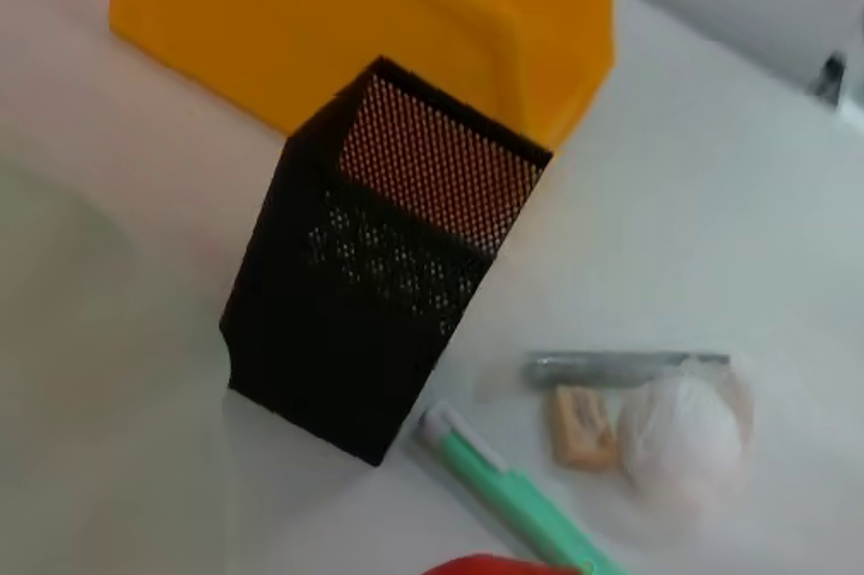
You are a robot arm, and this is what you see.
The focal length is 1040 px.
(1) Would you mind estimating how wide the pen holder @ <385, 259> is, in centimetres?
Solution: around 6.9 centimetres
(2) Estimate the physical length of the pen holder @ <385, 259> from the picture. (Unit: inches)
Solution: around 4.9 inches
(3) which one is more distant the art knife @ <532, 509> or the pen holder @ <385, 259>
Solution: the art knife
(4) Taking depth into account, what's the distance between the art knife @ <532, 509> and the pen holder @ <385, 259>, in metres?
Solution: around 0.116 metres
